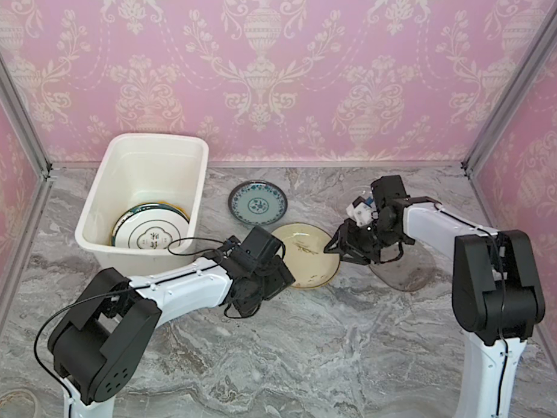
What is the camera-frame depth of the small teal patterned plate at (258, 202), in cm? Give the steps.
Physical size: about 15.1 cm
Opposite edges: (228, 202), (287, 202)
Size in pixels = 287 - 228 = 59 px
Focal length: about 450 px
Depth = focal length * physical size / size in pixels = 450 * 15.1 / 59 = 115.2 cm
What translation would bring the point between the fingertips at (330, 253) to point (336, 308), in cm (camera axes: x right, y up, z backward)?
0.1, -11.2, 5.2
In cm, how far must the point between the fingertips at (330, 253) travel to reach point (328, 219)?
12.6
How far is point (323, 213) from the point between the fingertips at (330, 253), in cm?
14.1
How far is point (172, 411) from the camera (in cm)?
83.5
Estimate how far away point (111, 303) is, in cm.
55.6
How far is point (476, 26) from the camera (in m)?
0.962
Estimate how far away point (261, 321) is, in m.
0.946
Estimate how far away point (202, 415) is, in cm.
83.0
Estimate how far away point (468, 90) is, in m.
1.088
